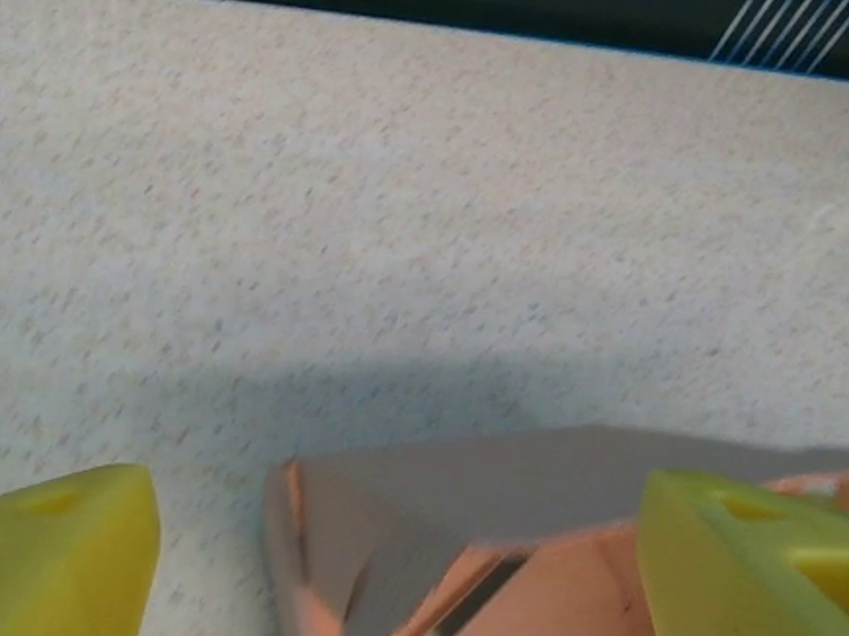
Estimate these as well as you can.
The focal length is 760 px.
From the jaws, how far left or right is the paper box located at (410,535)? 0.003 metres right
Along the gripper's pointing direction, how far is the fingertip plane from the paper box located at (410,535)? 0.062 metres
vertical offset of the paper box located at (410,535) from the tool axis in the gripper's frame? 0.077 metres down
